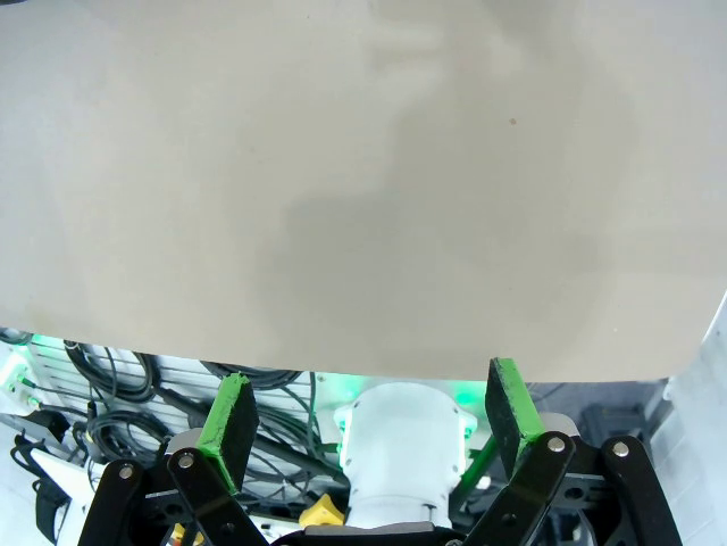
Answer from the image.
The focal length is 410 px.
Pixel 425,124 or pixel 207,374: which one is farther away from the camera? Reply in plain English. Pixel 207,374 is deeper.
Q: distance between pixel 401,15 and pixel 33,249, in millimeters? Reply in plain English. Straight line: 336 millimetres.
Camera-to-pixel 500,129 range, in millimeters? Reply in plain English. It's 187 millimetres away.
